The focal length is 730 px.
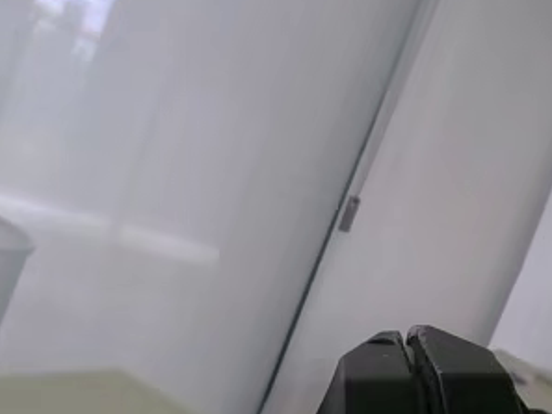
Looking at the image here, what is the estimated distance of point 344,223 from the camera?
1341 mm

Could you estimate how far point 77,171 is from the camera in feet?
3.111

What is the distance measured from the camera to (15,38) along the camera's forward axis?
84.9 cm

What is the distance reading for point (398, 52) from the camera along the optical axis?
133.5cm

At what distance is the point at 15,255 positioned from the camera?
0.359 m

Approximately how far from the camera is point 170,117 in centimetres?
102.4

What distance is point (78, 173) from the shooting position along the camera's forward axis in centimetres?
95.1

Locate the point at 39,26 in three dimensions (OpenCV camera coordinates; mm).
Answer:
(-261, -198, 867)

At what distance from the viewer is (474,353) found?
0.081 meters

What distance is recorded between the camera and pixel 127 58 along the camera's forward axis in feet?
3.133
